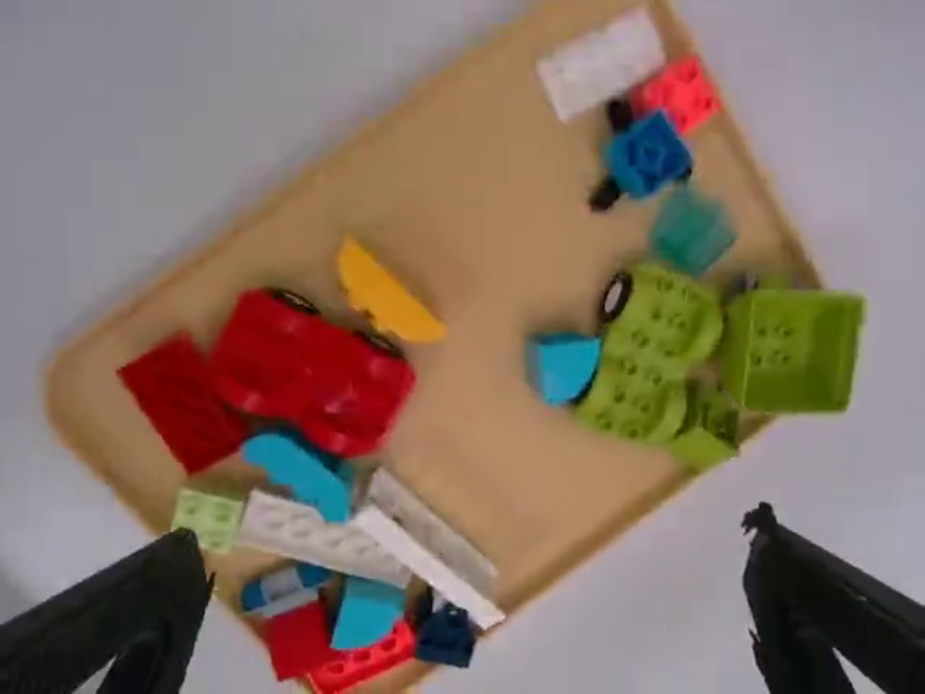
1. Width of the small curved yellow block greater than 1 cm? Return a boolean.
true
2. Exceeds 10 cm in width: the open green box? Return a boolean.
false
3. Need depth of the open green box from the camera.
30.6 cm
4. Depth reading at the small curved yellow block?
27.0 cm
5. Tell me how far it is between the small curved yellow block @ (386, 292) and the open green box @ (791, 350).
21.9 cm
